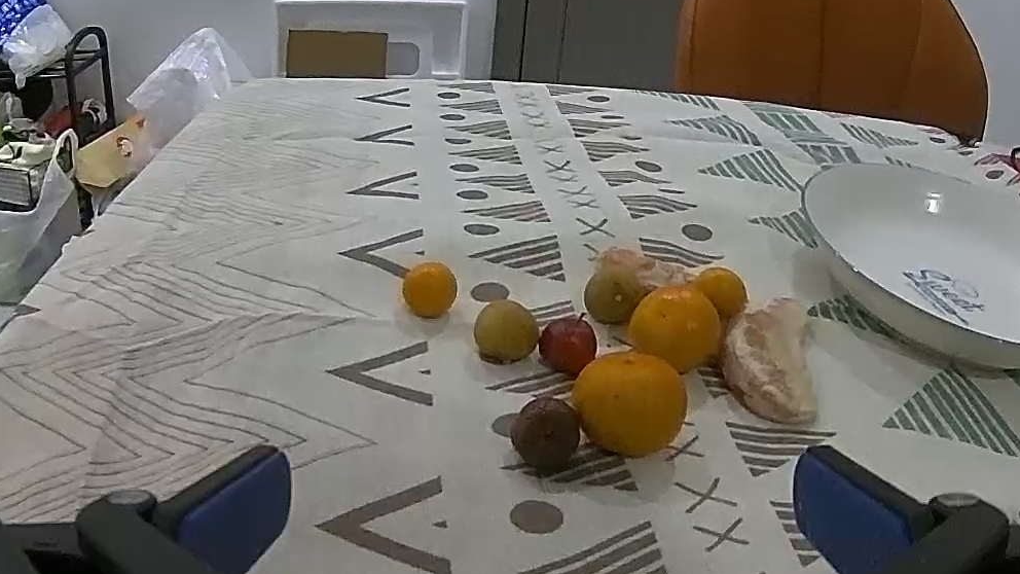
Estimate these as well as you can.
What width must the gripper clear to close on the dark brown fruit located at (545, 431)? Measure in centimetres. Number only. 2.6
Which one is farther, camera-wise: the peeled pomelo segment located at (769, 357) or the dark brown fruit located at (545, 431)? peeled pomelo segment
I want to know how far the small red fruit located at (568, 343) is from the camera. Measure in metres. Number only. 0.323
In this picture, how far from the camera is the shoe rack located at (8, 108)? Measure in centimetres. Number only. 152.5
